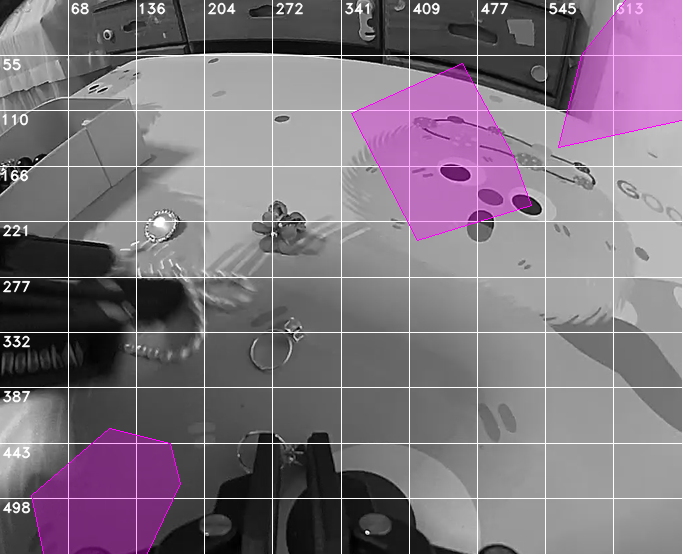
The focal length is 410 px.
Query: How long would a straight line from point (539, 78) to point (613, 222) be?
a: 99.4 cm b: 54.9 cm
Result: b: 54.9 cm
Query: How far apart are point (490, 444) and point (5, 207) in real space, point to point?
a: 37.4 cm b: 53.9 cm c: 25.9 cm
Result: c: 25.9 cm
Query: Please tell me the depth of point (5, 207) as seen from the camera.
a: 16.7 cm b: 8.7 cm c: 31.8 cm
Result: a: 16.7 cm
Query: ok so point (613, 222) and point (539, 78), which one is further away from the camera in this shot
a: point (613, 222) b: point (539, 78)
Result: b: point (539, 78)
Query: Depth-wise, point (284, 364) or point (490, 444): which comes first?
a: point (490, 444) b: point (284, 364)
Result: a: point (490, 444)
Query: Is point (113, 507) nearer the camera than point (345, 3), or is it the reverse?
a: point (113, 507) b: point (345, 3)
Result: a: point (113, 507)
